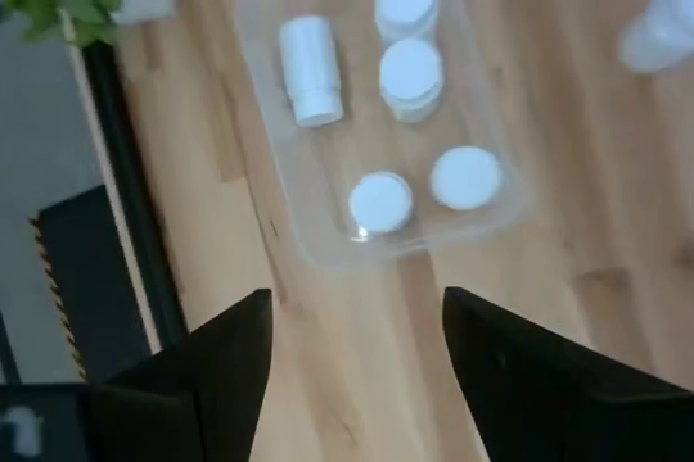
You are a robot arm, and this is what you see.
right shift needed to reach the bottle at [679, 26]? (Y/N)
Y.
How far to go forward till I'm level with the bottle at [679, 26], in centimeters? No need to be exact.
~15 cm.
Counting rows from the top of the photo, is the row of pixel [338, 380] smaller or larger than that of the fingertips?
Larger.
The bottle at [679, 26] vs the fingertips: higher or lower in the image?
Higher.
